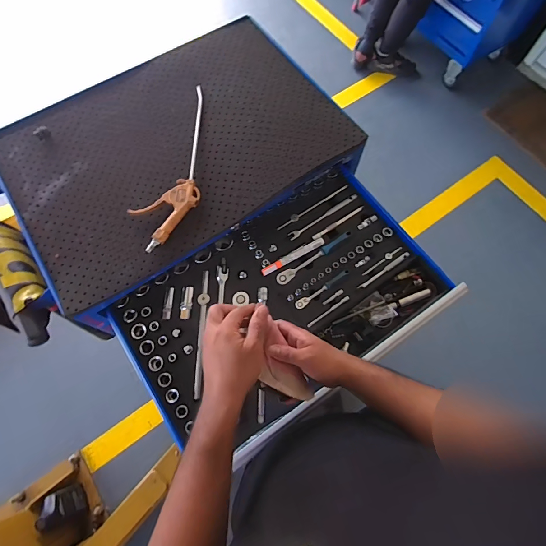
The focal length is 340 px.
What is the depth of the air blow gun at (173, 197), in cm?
67.1
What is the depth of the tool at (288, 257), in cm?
69.4
